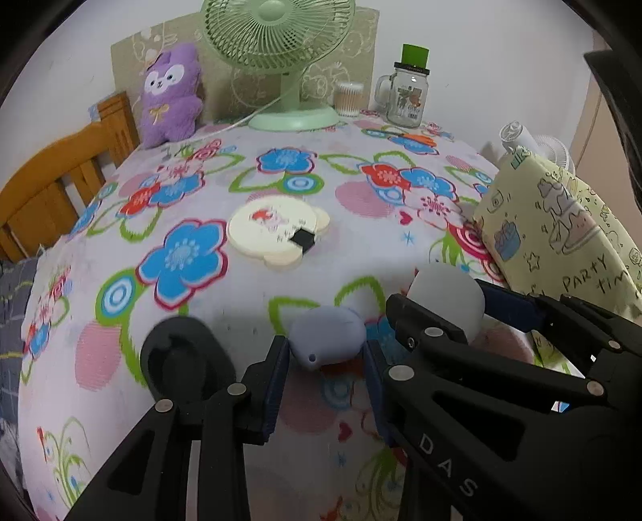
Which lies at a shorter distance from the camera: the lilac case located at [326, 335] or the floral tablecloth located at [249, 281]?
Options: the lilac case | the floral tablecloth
the lilac case
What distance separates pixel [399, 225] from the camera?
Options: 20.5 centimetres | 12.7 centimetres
20.5 centimetres
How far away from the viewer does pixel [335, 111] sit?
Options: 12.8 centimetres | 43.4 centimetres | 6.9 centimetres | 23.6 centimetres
43.4 centimetres
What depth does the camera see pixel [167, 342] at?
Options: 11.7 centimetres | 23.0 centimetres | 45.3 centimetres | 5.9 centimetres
11.7 centimetres
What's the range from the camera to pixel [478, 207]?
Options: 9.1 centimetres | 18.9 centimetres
18.9 centimetres
